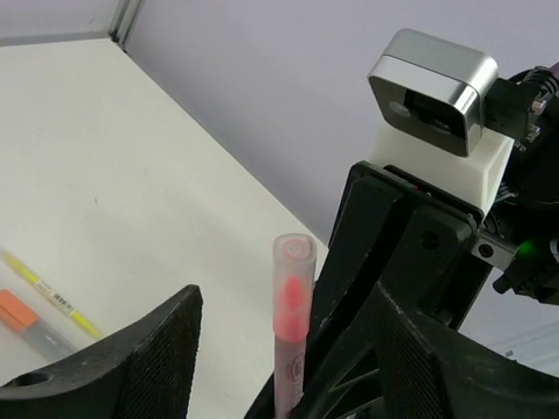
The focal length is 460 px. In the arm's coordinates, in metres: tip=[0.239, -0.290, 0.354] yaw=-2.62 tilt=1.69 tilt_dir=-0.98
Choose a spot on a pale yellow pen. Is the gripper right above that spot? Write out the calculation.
Pale yellow pen: at (7, 257)
Going straight down, the gripper lands at: (283, 293)
Error right in the picture ≈ -0.129 m
Error up in the picture ≈ 0.229 m
Picture right, in the arm's axes = (cos(yaw), sin(yaw)) = (cos(-2.62), sin(-2.62)) = (-0.867, -0.498)
Picture up, in the arm's axes = (-sin(yaw), cos(yaw)) = (0.498, -0.867)
Move = error right × picture right + error up × picture up = -0.129 × (-0.867, -0.498) + 0.229 × (0.498, -0.867) = (0.226, -0.134) m
New position = tip + move = (0.239, -0.290) + (0.226, -0.134) = (0.465, -0.424) m
Distance to move = √(0.226² + (-0.134)²) = 0.263 m
Lined up (within 0.02 m)? 0.263 ≥ 0.02, so no
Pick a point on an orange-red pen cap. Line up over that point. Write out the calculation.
Orange-red pen cap: at (5, 304)
Going straight down, the gripper lands at: (283, 293)
Error right in the picture ≈ -0.108 m
Error up in the picture ≈ 0.168 m (measured in the arm's xy plane; from this camera angle, the point appears below the landing spot)
Picture right, in the arm's axes = (cos(yaw), sin(yaw)) = (cos(-2.62), sin(-2.62)) = (-0.867, -0.498)
Picture up, in the arm's axes = (-sin(yaw), cos(yaw)) = (0.498, -0.867)
Move = error right × picture right + error up × picture up = -0.108 × (-0.867, -0.498) + 0.168 × (0.498, -0.867) = (0.177, -0.092) m
New position = tip + move = (0.239, -0.290) + (0.177, -0.092) = (0.416, -0.382) m
Distance to move = √(0.177² + (-0.092)²) = 0.199 m
Lined up before moving (within 0.02 m)? 0.199 ≥ 0.02, so no
